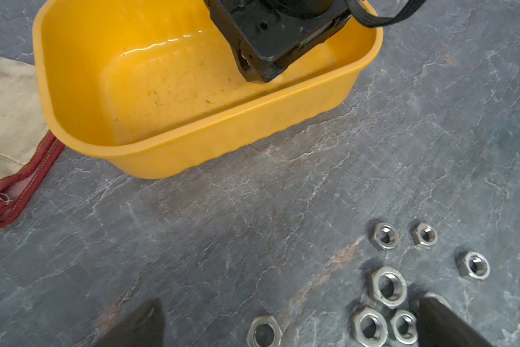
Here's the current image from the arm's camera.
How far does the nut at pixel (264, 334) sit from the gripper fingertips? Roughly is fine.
4 inches
